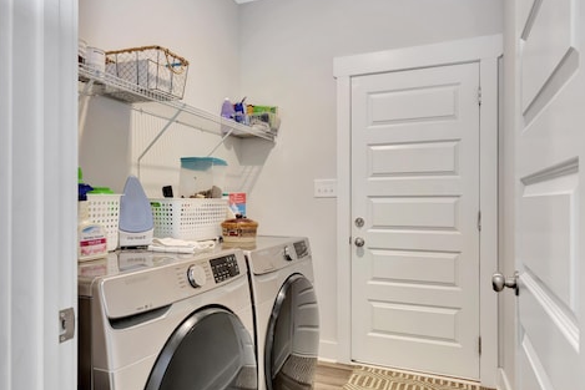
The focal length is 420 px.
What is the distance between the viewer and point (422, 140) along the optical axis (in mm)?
2613

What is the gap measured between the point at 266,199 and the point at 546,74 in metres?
2.23

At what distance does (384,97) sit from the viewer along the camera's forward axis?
2682 millimetres

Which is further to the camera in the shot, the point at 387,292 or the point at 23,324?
the point at 387,292

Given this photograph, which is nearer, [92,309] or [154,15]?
[92,309]

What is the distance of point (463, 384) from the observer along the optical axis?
2.49 metres

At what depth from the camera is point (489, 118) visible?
2502 millimetres

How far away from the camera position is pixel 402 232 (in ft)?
8.68

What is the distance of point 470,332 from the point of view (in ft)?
8.31

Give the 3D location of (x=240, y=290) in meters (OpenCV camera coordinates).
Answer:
(-0.17, 0.31, 1.32)

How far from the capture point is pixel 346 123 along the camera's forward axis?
8.99 ft

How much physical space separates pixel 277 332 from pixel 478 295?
1.51 meters

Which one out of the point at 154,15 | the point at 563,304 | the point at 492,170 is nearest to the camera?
the point at 563,304

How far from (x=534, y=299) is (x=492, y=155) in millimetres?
1739

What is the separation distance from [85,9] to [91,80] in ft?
1.47

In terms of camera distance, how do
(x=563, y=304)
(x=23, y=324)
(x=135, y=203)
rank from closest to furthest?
(x=23, y=324), (x=563, y=304), (x=135, y=203)

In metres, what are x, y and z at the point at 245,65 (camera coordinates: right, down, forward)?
(-0.35, -0.94, 3.02)

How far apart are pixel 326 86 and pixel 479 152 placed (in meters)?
1.02

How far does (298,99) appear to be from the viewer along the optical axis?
287cm

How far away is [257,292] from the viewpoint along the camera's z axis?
1420 mm

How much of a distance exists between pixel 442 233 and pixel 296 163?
3.34 feet

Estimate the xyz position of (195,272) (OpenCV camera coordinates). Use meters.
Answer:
(-0.27, 0.21, 1.11)

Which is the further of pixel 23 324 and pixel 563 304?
pixel 563 304
